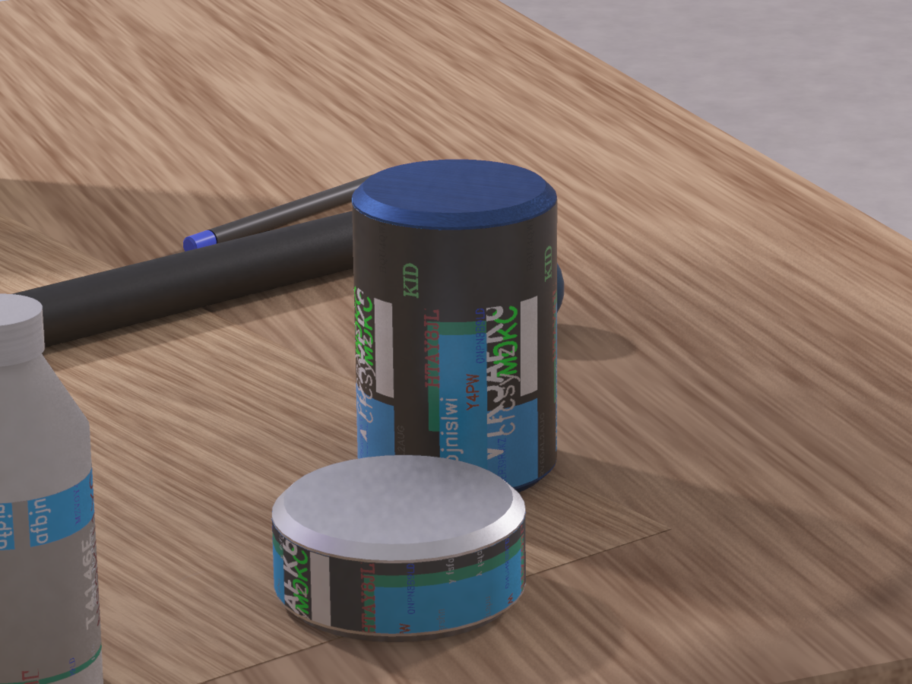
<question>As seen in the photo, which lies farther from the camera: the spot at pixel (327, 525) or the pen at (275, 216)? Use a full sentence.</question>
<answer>Comparing how far the spot at pixel (327, 525) and the pen at (275, 216) are from the camera, the farther is the pen at (275, 216).</answer>
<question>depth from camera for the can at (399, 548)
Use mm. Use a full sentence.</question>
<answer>Relative to the camera, the can at (399, 548) sits at a depth of 1019 mm.</answer>
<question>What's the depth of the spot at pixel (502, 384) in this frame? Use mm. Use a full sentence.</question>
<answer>The scene depth at the spot at pixel (502, 384) is 1126 mm.</answer>
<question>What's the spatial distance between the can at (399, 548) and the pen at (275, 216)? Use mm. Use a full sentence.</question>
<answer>The estimated distance from the pen at (275, 216) to the can at (399, 548) is 450 mm.</answer>
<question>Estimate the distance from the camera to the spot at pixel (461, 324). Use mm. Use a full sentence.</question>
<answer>Measured from the camera, the spot at pixel (461, 324) is 1115 mm away.</answer>
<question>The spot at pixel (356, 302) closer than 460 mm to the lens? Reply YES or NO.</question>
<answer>NO</answer>
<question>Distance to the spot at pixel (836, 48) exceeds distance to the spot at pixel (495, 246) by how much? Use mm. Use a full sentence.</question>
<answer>Relative to the spot at pixel (495, 246), the spot at pixel (836, 48) is further back by 3559 mm.</answer>
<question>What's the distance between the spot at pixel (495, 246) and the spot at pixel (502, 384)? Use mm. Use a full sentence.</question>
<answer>Measured point to point, the spot at pixel (495, 246) and the spot at pixel (502, 384) are 52 mm apart.</answer>
